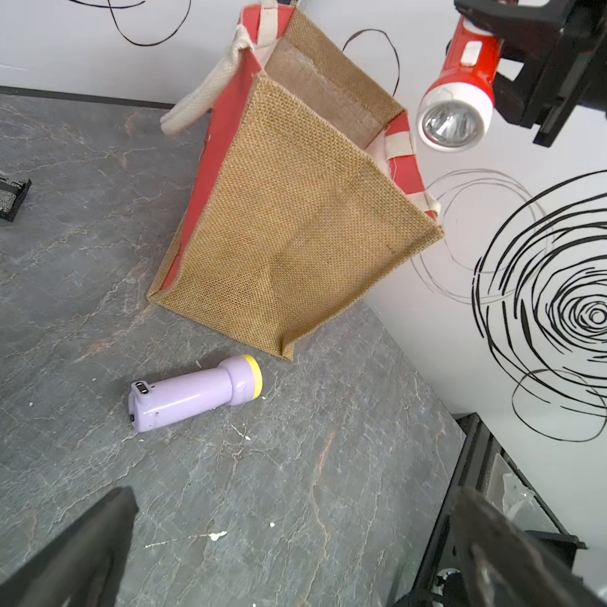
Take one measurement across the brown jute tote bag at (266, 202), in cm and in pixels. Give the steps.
Physical span: about 35.9 cm
Edge pixels: (168, 309), (377, 84)
Apparent span = sqrt((377 - 168)^2 + (309 - 84)^2) = 307 px
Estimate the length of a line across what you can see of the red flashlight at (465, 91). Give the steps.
Physical span: about 3.6 cm
Edge pixels: (438, 78), (493, 105)
Apparent span = sqrt((493 - 438)^2 + (105 - 78)^2) = 61 px
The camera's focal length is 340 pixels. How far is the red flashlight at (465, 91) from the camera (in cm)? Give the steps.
Distance from the camera = focal length * physical span / apparent span = 340 * 3.6 / 61 = 20.1 cm
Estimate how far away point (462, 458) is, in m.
0.530
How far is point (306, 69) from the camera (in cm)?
41.0
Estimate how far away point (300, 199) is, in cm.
29.8
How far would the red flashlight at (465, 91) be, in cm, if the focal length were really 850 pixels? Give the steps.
Distance from the camera = focal length * physical span / apparent span = 850 * 3.6 / 61 = 50.2 cm
